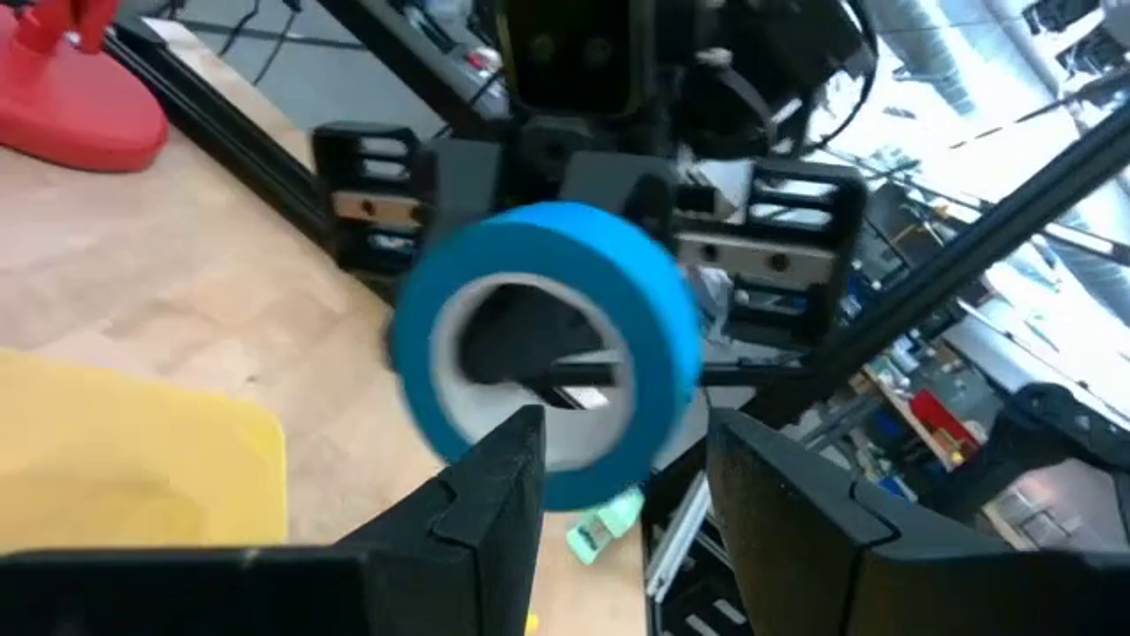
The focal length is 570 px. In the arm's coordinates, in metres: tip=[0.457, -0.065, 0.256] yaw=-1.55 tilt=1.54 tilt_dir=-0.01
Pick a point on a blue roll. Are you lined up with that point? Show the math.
Blue roll: at (558, 246)
Spot straight below the gripper: (622, 423)
Gap right in the picture: about -0.032 m
Gap up in the picture: about 0.002 m
Picture right, in the arm's axes = (cos(yaw), sin(yaw)) = (cos(-1.55), sin(-1.55)) = (0.021, -1.000)
Picture up, in the arm's axes = (-sin(yaw), cos(yaw)) = (1.000, 0.021)
Move = gap right * picture right + gap up * picture up = -0.032 * (0.021, -1.000) + 0.002 * (1.000, 0.021) = (0.001, 0.032) m
Goal = tip + move = (0.457, -0.065) + (0.001, 0.032) = (0.458, -0.033) m
Distance to move = sqrt(0.001^2 + 0.032^2) = 0.032 m
Lined up (within 0.02 m)? 0.032 >= 0.02, so no
